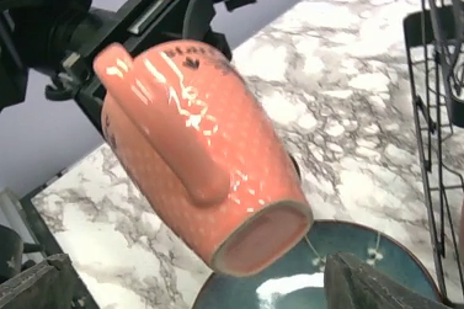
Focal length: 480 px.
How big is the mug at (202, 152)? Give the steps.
Physical size ≈ 9.8 cm
Opposite edges: (138, 56), (274, 260)
Size in the image = √((274 − 138)² + (260 − 56)²) = 245 px
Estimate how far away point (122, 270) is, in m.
0.579
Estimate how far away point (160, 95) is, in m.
0.163
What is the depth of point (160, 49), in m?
0.199
